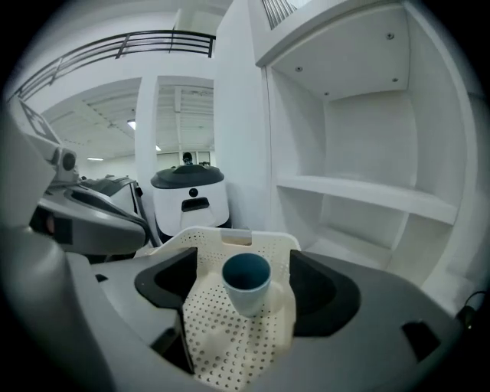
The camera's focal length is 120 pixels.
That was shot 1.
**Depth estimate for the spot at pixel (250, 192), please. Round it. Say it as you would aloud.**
eighty centimetres

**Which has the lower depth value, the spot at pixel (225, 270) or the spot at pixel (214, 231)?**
the spot at pixel (225, 270)

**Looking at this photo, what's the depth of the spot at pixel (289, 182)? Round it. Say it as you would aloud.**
nineteen centimetres

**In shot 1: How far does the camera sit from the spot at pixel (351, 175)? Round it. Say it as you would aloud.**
twenty-six centimetres

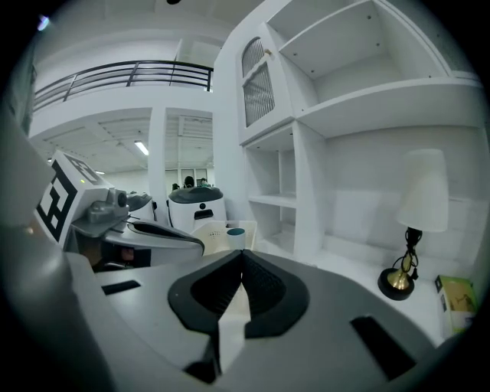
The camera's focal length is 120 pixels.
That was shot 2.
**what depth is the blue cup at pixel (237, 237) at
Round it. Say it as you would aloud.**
forty-three centimetres

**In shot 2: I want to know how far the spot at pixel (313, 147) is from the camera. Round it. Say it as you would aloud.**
thirty-four centimetres

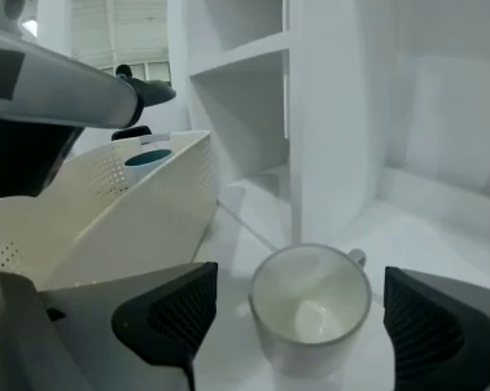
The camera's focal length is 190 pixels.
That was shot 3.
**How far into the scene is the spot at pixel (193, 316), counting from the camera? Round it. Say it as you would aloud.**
eight centimetres

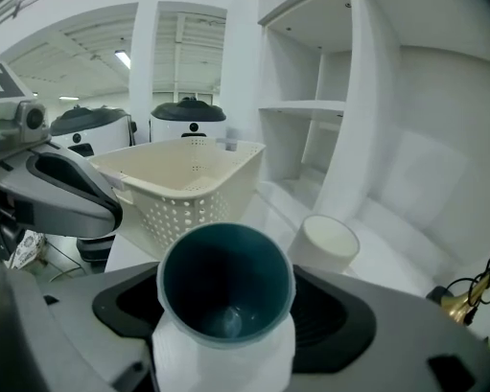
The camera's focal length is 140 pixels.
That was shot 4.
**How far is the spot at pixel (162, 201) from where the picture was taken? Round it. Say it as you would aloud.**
twelve centimetres

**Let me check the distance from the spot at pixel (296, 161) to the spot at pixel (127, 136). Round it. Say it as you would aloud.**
one hundred five centimetres

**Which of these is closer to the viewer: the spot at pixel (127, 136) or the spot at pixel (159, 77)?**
the spot at pixel (127, 136)

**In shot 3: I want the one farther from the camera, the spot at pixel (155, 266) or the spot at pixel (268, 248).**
the spot at pixel (268, 248)

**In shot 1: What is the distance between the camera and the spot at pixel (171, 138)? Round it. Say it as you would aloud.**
three hundred forty centimetres

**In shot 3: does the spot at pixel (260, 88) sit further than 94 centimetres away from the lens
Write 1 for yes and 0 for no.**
0

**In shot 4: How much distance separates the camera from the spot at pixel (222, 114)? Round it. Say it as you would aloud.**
eighty-nine centimetres

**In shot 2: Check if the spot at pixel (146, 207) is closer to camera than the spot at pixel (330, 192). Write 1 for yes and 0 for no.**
0

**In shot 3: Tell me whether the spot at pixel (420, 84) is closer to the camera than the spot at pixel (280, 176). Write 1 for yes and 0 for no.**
1

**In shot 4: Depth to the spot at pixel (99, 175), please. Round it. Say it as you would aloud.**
ten centimetres

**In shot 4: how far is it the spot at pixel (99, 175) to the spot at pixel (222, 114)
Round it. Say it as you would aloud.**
ninety-five centimetres

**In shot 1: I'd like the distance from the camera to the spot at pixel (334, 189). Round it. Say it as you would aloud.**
thirteen centimetres

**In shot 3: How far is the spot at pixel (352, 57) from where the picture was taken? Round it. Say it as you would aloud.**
fourteen centimetres

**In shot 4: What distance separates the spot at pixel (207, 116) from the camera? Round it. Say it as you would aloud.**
eighty centimetres

